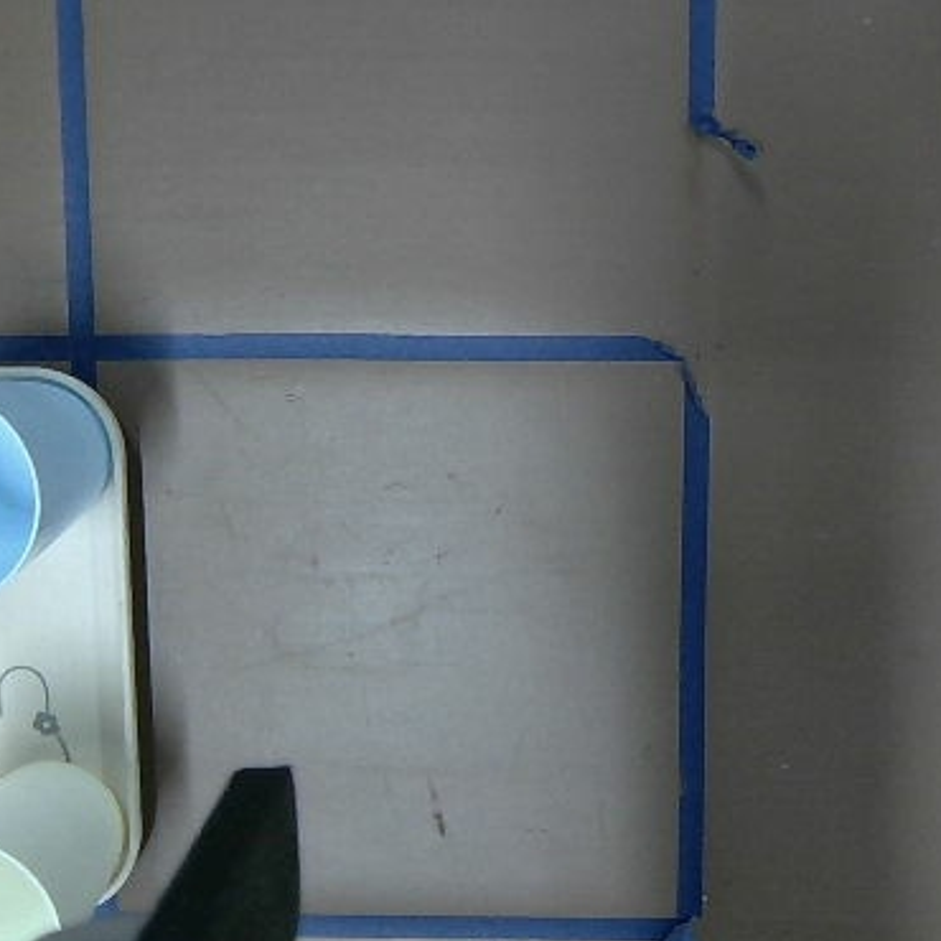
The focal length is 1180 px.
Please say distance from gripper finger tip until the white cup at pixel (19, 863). 33.1 cm.
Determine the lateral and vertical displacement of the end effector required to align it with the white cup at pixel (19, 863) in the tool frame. 20.3 cm to the left; 13.7 cm down.
